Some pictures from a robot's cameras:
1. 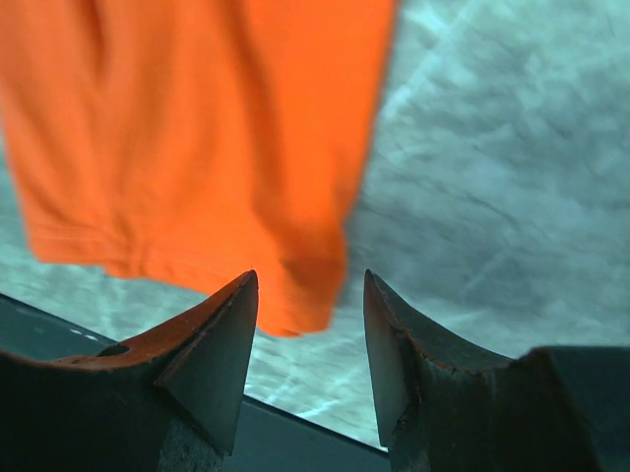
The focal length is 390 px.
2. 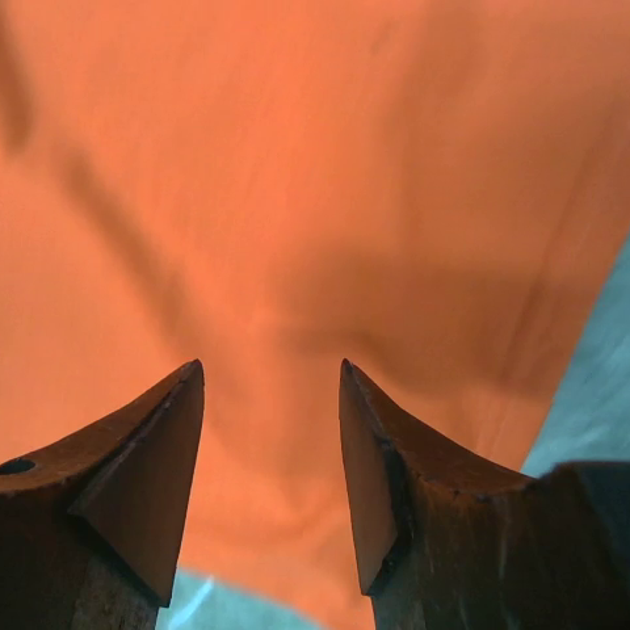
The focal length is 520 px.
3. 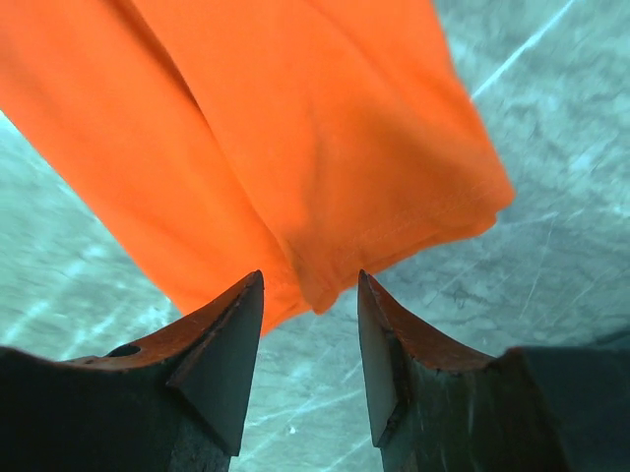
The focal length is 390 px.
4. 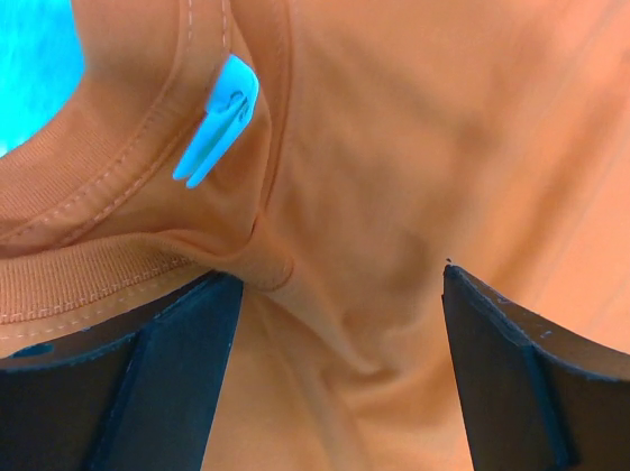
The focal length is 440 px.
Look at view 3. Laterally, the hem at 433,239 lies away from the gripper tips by 64 mm to the right.
